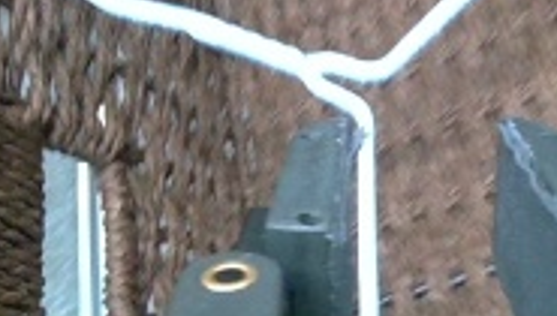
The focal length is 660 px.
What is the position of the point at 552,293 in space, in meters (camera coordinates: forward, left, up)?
(0.079, -0.034, -0.017)

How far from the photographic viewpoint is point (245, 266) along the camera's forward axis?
0.075 meters

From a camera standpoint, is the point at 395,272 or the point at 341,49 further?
the point at 341,49

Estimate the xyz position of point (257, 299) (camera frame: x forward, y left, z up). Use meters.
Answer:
(0.069, 0.002, -0.015)

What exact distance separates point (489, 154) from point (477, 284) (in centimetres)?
4.1

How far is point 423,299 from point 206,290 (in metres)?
0.143

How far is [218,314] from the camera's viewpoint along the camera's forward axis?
0.067 meters

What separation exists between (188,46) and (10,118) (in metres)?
0.102

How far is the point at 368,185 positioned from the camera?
0.726 ft

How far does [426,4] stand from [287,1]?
59 mm

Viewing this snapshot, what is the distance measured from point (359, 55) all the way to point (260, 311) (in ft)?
0.600

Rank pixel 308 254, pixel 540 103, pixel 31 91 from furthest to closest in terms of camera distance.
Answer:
pixel 540 103, pixel 31 91, pixel 308 254

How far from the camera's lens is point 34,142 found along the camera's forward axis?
0.155m

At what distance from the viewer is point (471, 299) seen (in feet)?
0.633

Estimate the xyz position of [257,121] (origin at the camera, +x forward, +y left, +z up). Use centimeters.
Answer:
(25.0, 0.7, 1.4)

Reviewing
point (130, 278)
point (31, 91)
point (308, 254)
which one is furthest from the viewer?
point (130, 278)

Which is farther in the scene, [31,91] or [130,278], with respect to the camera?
[130,278]

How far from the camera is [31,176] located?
0.154m

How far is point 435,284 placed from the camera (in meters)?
0.200

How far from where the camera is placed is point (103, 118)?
0.183 metres

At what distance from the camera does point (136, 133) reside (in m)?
0.198

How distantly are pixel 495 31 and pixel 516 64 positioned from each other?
0.59 inches

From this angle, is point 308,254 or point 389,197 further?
point 389,197
